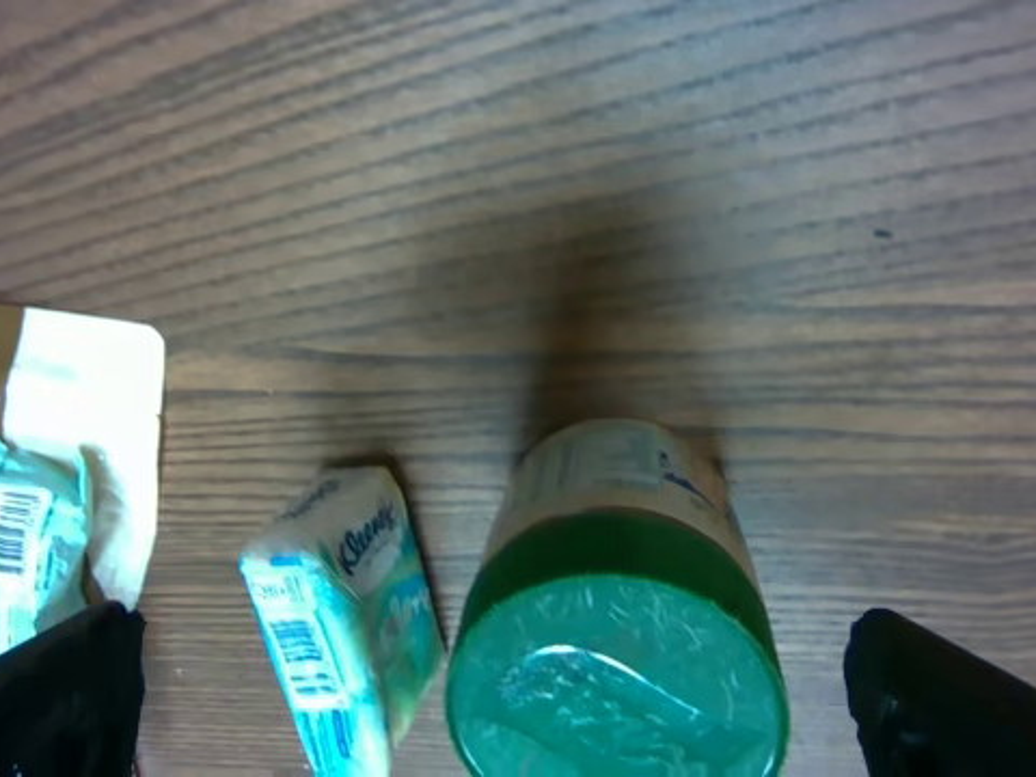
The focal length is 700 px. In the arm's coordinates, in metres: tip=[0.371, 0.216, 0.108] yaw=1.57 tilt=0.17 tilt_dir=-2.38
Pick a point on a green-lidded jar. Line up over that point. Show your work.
Green-lidded jar: pixel (616, 676)
Spot straight below the gripper: (559, 389)
Offset right in the picture ≈ 0.016 m
Offset up in the picture ≈ -0.027 m
Picture right, in the arm's axes = (cos(yaw), sin(yaw)) = (cos(1.57), sin(1.57)) = (0.001, 1.000)
Picture up, in the arm's axes = (-sin(yaw), cos(yaw)) = (-1.000, 0.001)
Move = offset right * picture right + offset up * picture up = 0.016 * (0.001, 1.000) + (-0.027) * (-1.000, 0.001) = (0.027, 0.016) m
New position = tip + move = (0.371, 0.216) + (0.027, 0.016) = (0.398, 0.232) m
Length of the move = sqrt(0.027^2 + 0.016^2) = 0.031 m
Lined up before moving (within 0.02 m)? 0.031 >= 0.02, so no
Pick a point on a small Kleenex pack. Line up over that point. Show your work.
Small Kleenex pack: pixel (333, 562)
Spot straight below the gripper: (559, 389)
Offset right in the picture ≈ -0.053 m
Offset up in the picture ≈ -0.033 m
Picture right, in the arm's axes = (cos(yaw), sin(yaw)) = (cos(1.57), sin(1.57)) = (0.001, 1.000)
Picture up, in the arm's axes = (-sin(yaw), cos(yaw)) = (-1.000, 0.001)
Move = offset right * picture right + offset up * picture up = -0.053 * (0.001, 1.000) + (-0.033) * (-1.000, 0.001) = (0.033, -0.053) m
New position = tip + move = (0.371, 0.216) + (0.033, -0.053) = (0.404, 0.163) m
Length of the move = sqrt(0.033^2 + (-0.053)^2) = 0.062 m
Lined up before moving (within 0.02 m)? 0.062 >= 0.02, so no
